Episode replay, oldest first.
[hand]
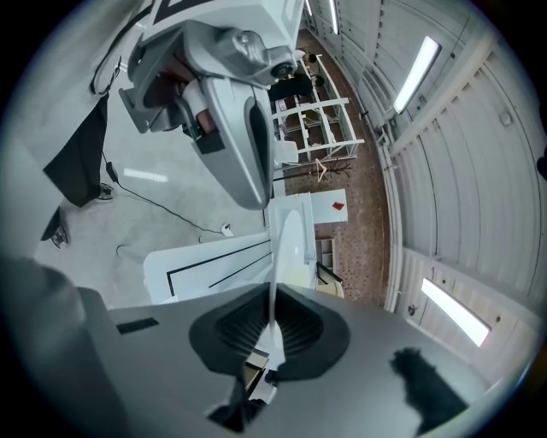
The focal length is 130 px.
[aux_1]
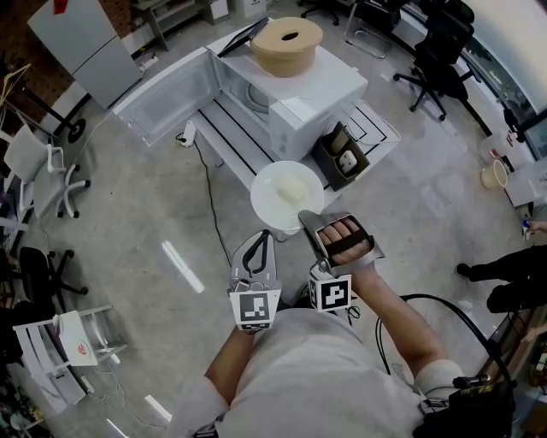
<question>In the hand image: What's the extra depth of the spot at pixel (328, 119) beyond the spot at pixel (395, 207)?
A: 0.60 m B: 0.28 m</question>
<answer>A</answer>
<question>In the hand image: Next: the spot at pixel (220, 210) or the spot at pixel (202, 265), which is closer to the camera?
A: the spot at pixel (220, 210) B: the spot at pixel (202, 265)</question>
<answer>B</answer>
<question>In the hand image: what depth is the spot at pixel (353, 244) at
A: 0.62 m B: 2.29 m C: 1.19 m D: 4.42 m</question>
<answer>B</answer>
